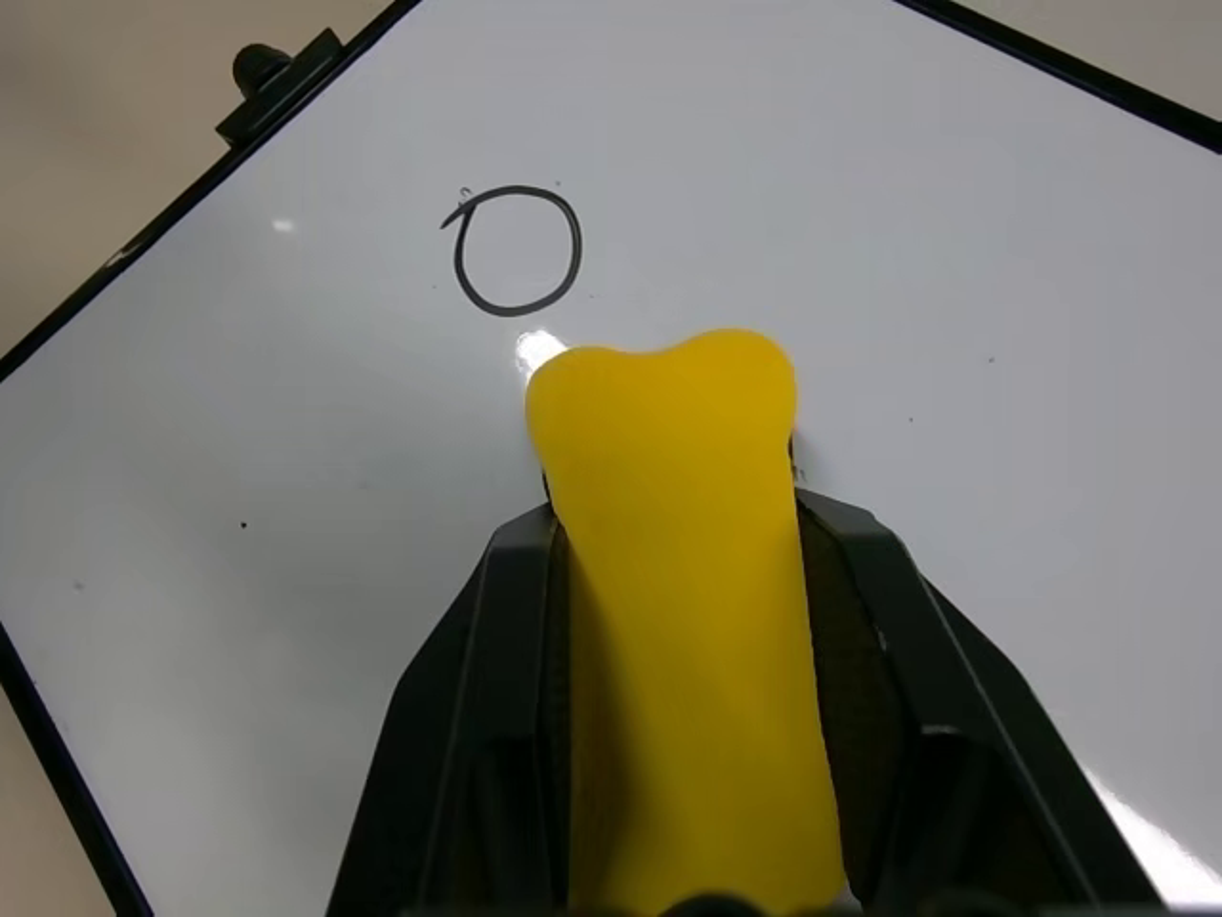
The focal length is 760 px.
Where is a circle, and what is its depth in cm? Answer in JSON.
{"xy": [464, 211], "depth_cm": 14.0}
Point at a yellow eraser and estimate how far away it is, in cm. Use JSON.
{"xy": [701, 782], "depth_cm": 8.2}
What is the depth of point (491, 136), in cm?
14.3
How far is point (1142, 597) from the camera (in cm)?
9.9
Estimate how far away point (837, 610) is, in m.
0.079
